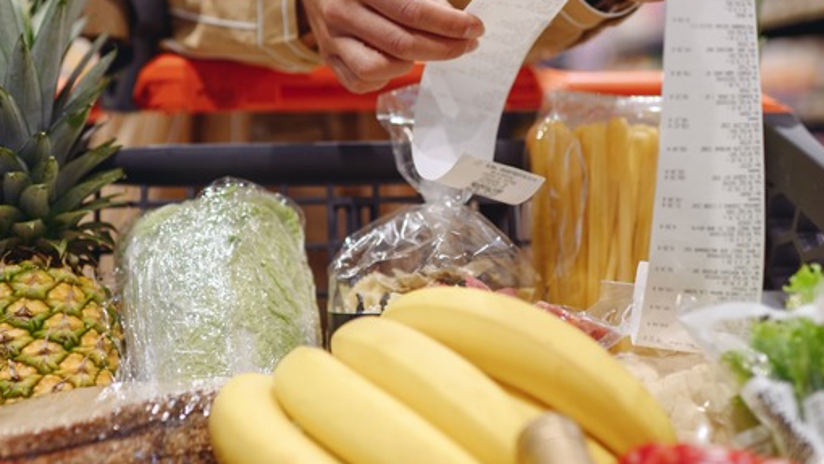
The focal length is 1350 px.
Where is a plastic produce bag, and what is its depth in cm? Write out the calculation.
Position in the image: (422, 238)
Endpoints: (416, 86), (419, 286)
Apparent size = sqrt((419 - 416)**2 + (286 - 86)**2) = 200 px
Physical size ~ 15.1 cm
Distance = focal length * physical size / apparent size = 1350 * 15.1 / 200 = 101.9 cm
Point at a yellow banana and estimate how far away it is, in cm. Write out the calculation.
Position in the image: (538, 361)
Endpoints: (406, 293), (674, 435)
Apparent size = sqrt((674 - 406)**2 + (435 - 293)**2) = 303 px
Physical size ~ 16.7 cm
Distance = focal length * physical size / apparent size = 1350 * 16.7 / 303 = 74.4 cm
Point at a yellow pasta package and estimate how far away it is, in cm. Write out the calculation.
Position in the image: (592, 191)
Endpoints: (577, 307), (605, 94)
Apparent size = sqrt((605 - 577)**2 + (307 - 94)**2) = 215 px
Physical size ~ 16.3 cm
Distance = focal length * physical size / apparent size = 1350 * 16.3 / 215 = 102.3 cm
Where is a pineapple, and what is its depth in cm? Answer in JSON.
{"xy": [13, 186], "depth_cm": 97.7}
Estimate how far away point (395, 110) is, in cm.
109.7
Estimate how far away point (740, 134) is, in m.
0.813
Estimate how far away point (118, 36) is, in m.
1.266
